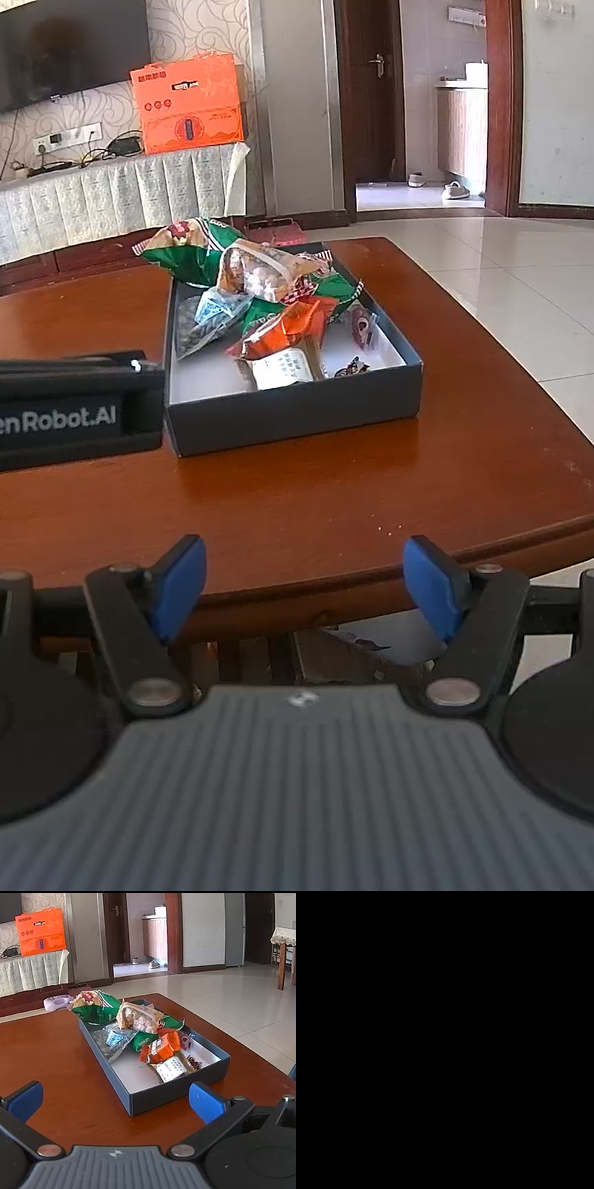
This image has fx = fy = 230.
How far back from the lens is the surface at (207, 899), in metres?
2.57 m.
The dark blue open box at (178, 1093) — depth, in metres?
0.34 m.
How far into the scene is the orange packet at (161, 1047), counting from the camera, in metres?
0.36 m.
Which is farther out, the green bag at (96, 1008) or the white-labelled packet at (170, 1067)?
The green bag.
